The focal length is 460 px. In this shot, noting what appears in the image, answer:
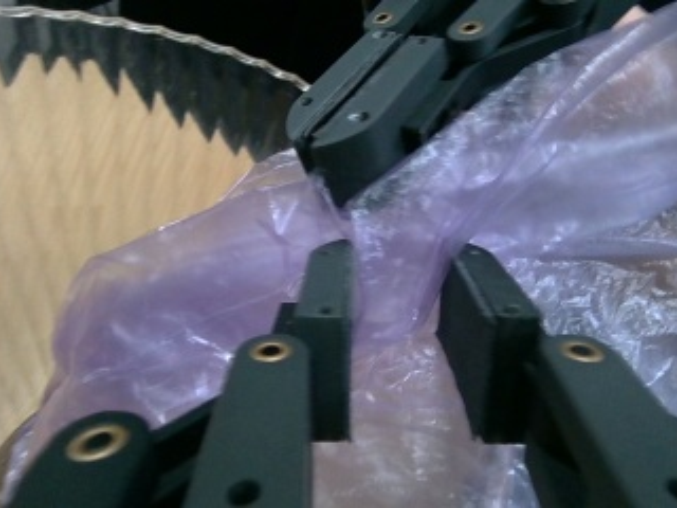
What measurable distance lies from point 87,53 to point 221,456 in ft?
0.572

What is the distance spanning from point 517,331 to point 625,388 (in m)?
0.017

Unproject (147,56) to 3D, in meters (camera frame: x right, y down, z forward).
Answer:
(-0.074, -0.077, 0.180)

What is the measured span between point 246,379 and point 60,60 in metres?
0.164

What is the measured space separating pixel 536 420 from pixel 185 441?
0.175 ft

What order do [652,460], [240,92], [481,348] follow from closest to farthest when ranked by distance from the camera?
[652,460], [481,348], [240,92]

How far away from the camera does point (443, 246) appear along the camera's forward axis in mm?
102

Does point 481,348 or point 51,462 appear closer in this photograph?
point 51,462

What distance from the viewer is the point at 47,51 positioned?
0.544ft

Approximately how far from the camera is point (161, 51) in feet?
0.589

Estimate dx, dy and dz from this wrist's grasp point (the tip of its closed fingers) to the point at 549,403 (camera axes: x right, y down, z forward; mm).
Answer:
(16, 14, -49)

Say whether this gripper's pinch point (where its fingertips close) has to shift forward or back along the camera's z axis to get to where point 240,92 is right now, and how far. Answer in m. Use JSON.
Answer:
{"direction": "forward", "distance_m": 0.080}

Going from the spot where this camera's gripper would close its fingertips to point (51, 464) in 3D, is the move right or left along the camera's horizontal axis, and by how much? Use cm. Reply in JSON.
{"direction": "left", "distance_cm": 4.6}

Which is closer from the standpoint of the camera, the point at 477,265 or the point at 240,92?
the point at 477,265

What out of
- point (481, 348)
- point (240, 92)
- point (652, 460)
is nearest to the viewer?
point (652, 460)

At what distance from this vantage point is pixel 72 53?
17.0cm

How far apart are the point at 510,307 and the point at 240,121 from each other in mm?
160

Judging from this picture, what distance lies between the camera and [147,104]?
195mm

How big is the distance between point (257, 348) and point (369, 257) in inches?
1.61

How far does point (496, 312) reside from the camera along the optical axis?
74 millimetres

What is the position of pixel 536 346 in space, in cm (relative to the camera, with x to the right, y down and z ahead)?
(3.2, 1.5, 7.2)

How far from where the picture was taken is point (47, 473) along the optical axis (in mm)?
50

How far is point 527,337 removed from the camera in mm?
73

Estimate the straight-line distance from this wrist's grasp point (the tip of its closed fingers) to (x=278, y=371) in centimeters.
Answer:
5.4

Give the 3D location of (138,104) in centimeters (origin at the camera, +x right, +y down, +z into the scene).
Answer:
(-8.3, -6.2, 19.4)

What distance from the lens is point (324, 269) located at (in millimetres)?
90
